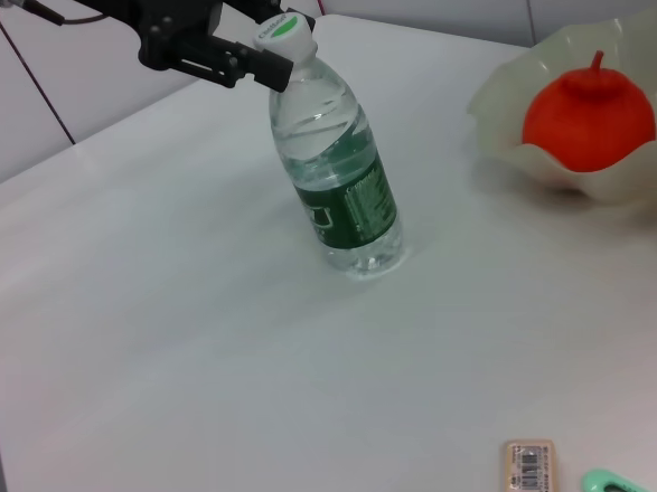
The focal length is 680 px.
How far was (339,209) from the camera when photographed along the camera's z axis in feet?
1.447

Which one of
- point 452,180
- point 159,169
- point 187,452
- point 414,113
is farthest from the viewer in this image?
point 159,169

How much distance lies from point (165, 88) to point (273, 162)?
13.71 inches

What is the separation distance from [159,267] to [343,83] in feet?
0.797

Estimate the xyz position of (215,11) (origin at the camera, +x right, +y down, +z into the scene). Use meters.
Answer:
(-0.065, -0.135, 0.391)

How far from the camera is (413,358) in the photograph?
392 mm

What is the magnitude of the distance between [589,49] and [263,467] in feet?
1.300

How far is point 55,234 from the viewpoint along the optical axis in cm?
69.2

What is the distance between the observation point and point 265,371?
1.397ft

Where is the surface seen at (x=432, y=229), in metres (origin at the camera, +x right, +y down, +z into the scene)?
(0.075, -0.012, 0.487)

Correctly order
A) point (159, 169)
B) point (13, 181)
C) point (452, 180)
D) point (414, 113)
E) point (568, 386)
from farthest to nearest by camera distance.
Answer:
point (13, 181), point (159, 169), point (414, 113), point (452, 180), point (568, 386)

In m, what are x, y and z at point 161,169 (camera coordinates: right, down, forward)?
(-0.181, -0.083, 0.737)

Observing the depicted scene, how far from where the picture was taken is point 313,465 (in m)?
0.356

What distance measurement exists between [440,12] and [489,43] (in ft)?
0.329

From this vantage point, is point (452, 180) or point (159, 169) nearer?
point (452, 180)

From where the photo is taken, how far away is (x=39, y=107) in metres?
0.864

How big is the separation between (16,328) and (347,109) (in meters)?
0.343

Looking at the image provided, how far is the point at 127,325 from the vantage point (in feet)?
1.699

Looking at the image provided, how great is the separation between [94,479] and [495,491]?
23.1 cm

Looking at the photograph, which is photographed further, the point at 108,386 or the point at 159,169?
the point at 159,169

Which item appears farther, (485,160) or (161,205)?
(161,205)

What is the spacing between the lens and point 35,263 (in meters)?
0.652

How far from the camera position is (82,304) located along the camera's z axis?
563 millimetres
